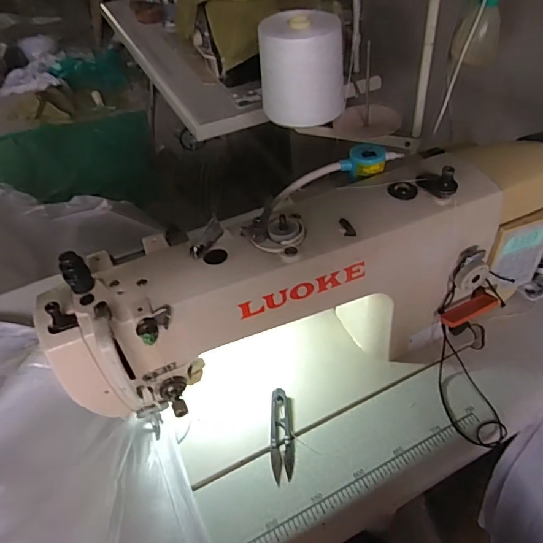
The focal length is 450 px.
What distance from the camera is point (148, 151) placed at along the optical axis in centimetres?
270.2

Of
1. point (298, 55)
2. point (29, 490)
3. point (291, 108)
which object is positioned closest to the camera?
point (29, 490)

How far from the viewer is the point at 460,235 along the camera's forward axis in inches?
18.27

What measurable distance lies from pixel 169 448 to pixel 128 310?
0.719ft

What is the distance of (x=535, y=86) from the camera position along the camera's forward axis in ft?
3.381

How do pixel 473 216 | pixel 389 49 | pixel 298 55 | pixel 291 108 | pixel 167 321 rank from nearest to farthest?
1. pixel 167 321
2. pixel 473 216
3. pixel 298 55
4. pixel 291 108
5. pixel 389 49

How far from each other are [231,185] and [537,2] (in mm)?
1586

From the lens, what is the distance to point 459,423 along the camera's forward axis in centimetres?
49.6

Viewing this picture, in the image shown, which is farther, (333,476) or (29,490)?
(333,476)

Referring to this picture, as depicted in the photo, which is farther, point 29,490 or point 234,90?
point 234,90

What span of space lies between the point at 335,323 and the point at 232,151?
5.929 feet

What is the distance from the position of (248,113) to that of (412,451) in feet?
2.866

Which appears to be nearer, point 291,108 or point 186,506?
point 186,506

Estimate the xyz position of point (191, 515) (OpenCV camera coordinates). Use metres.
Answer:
(-0.078, 0.246, 0.457)

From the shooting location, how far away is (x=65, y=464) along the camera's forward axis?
429mm

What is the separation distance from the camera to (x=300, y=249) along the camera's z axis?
39.9cm

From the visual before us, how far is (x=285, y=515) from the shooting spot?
1.470ft

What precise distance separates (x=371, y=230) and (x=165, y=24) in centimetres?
157.7

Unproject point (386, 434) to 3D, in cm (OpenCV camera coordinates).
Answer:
(13.1, 18.4, 49.2)

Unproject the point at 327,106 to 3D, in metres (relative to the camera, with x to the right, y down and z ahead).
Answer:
(0.108, -0.304, 0.815)

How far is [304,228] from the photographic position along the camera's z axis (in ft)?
1.356

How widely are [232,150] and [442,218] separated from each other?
1.949m

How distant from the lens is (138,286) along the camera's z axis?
0.381 m
